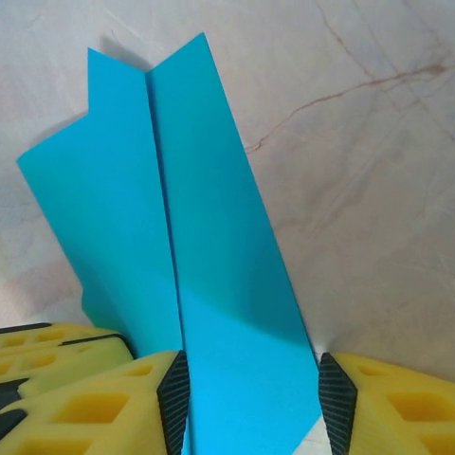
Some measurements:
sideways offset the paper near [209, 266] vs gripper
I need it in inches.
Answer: left by 0.5 in
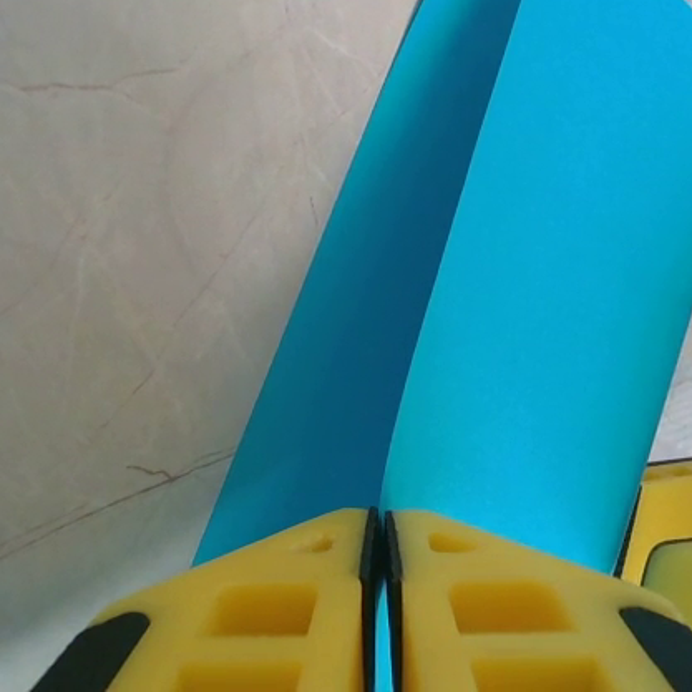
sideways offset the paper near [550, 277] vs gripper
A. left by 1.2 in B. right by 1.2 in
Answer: B
